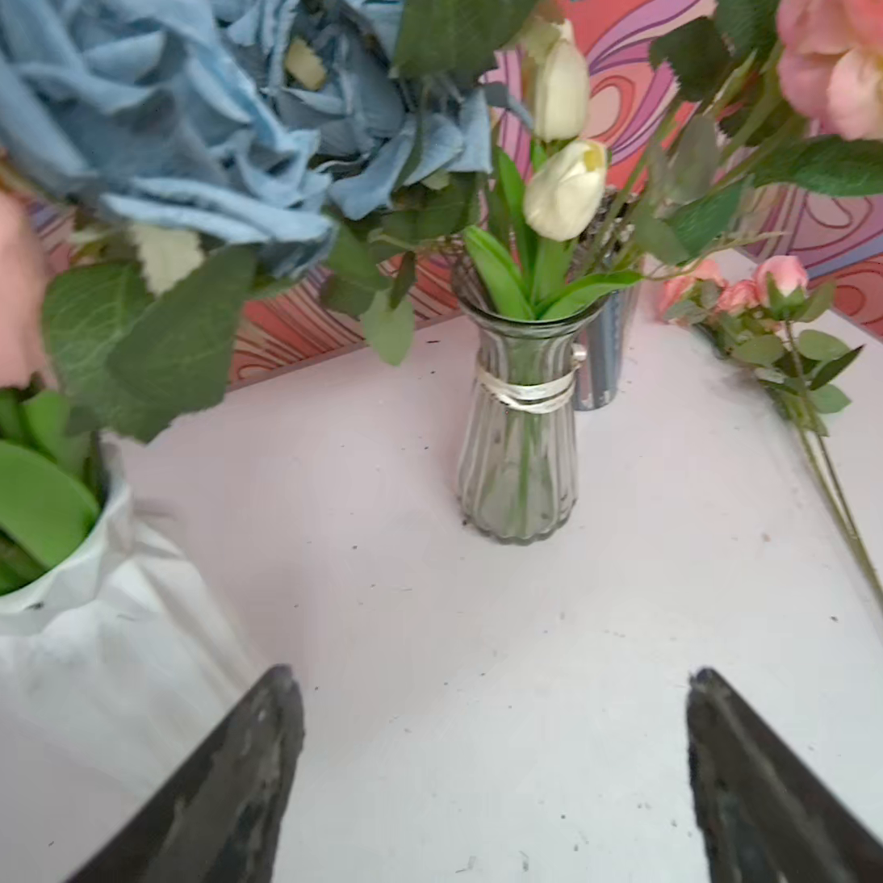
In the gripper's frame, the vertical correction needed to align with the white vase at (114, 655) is 6.6 cm down.
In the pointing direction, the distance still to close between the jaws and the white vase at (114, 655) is 6.0 cm.
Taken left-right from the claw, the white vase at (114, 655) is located 12.3 cm left.
